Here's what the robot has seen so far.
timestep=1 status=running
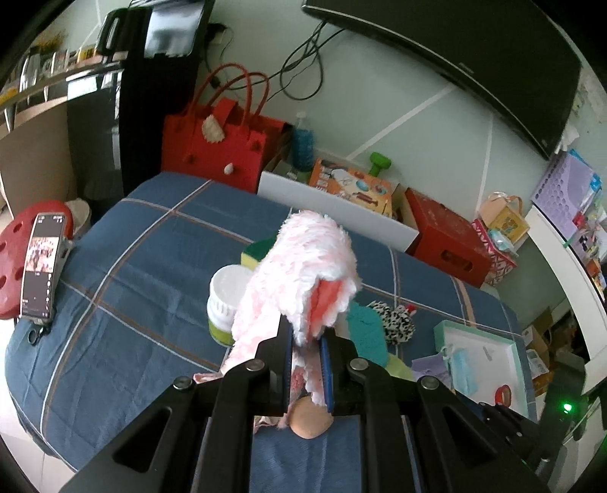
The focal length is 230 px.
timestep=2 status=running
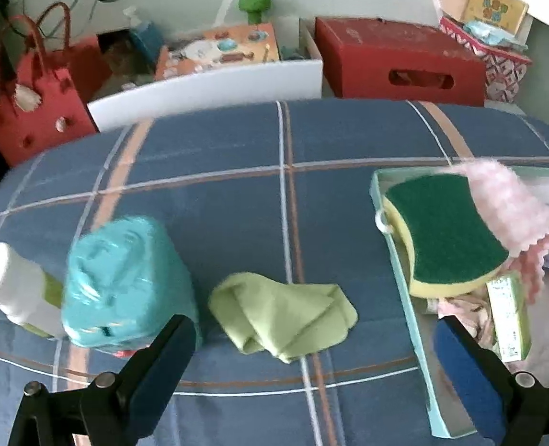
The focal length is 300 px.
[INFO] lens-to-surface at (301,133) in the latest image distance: 34 cm.
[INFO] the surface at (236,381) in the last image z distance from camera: 19 cm.
